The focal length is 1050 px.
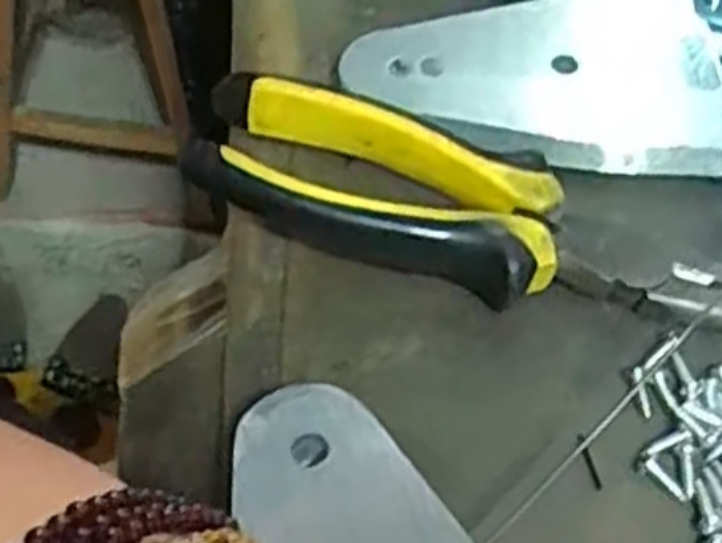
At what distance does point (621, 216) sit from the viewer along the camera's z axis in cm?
30.6

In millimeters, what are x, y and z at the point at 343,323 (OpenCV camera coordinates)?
(-5, 14, 278)

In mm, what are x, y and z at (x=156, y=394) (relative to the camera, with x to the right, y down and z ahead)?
(-57, 34, 295)

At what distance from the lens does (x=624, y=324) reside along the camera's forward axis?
28.6 centimetres

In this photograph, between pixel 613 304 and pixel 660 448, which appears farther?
pixel 613 304

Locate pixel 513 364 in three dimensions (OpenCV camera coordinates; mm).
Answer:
(41, 25, 280)

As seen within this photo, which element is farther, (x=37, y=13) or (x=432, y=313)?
(x=37, y=13)

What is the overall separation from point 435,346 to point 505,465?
0.120ft

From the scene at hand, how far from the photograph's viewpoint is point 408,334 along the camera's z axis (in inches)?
11.04

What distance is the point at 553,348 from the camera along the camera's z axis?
28.4cm

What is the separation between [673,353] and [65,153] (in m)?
1.025

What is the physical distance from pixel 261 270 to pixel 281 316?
1.7 centimetres

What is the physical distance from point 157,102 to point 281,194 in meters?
1.230

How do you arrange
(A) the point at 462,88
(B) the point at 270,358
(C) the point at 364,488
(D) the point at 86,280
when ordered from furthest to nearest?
(D) the point at 86,280 > (A) the point at 462,88 > (B) the point at 270,358 > (C) the point at 364,488

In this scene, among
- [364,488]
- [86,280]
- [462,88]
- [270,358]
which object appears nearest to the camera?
[364,488]

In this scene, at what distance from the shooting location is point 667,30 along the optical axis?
337 millimetres

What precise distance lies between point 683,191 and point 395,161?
92 mm

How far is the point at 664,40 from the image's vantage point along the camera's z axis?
0.335 metres

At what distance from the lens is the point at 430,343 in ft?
0.916

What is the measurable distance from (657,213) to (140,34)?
1.124 m

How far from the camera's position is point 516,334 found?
28.4cm

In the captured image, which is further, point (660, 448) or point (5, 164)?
point (5, 164)

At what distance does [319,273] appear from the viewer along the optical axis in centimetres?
28.8
